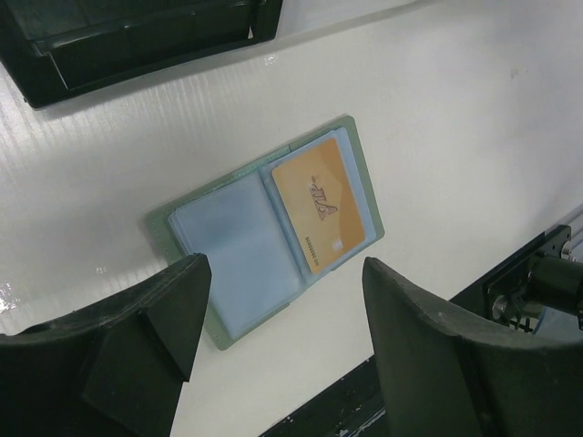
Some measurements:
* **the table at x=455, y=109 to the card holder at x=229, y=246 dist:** 0.238 m.
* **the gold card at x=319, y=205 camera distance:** 0.259 m.
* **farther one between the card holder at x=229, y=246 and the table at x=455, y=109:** The table.
